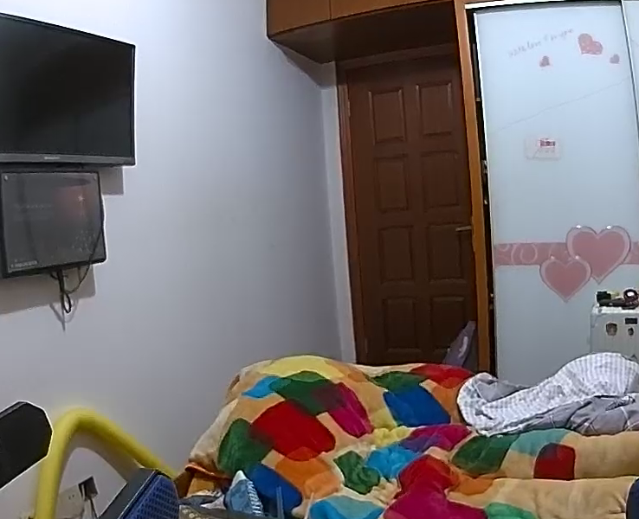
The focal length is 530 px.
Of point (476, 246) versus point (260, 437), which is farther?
point (476, 246)

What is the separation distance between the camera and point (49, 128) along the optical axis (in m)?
1.43

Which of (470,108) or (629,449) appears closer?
(629,449)

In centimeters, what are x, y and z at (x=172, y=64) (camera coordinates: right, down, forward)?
(-61.8, -80.9, 205.7)

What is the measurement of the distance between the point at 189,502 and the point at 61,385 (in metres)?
0.74

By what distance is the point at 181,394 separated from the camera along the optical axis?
6.581 feet

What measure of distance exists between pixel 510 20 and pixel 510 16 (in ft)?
0.08

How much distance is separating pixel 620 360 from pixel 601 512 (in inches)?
24.13

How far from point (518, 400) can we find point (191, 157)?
5.232 ft

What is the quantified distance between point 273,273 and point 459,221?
42.78 inches

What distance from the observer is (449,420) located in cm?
125.4

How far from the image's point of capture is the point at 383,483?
1001 millimetres

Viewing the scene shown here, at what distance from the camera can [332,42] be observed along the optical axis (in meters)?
2.90

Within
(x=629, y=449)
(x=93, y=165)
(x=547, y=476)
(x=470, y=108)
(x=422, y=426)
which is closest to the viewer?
(x=629, y=449)

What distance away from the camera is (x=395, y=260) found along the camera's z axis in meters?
3.16

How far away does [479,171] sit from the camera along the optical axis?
2.30 m

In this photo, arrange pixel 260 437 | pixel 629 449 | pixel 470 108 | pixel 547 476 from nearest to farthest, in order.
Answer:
1. pixel 629 449
2. pixel 547 476
3. pixel 260 437
4. pixel 470 108

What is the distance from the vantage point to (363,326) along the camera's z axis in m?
3.29

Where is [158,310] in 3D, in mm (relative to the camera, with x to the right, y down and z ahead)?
(-607, 176, 1938)

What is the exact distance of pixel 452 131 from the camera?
294.3 cm

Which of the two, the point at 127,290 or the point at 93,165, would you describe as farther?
the point at 127,290

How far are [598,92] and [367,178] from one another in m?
1.50

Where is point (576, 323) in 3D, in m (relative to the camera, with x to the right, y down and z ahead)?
(1.127, 0.264, 2.160)
